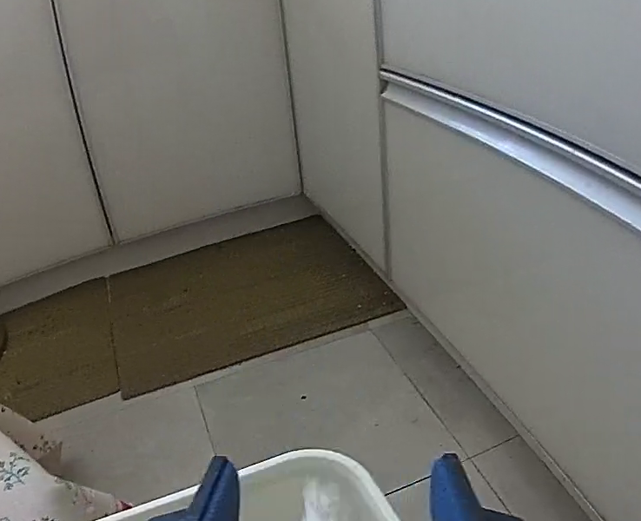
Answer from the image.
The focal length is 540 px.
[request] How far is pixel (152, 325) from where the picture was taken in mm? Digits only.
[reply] 922
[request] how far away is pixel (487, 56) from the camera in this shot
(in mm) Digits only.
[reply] 448
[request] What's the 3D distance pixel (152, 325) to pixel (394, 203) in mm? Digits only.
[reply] 484
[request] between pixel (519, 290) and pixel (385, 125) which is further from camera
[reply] pixel (385, 125)
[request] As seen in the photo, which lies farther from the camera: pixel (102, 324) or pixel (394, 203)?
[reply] pixel (102, 324)
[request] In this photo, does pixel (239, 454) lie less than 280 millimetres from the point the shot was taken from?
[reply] nope
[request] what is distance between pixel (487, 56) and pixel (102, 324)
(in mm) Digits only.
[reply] 804
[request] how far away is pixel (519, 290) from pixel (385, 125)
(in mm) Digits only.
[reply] 297
